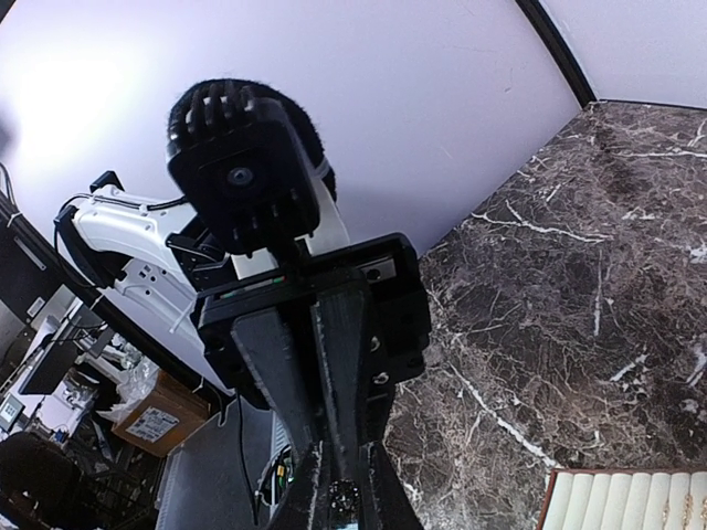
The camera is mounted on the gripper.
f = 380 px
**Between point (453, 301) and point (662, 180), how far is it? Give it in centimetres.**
Just about 33 cm.

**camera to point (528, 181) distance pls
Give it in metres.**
About 0.57 m from the camera.

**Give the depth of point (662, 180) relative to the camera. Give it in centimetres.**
34 cm or so.

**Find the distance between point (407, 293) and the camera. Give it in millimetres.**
Maybe 163 mm.

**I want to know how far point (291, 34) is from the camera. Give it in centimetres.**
About 54 cm.

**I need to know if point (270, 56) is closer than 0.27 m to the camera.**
No.

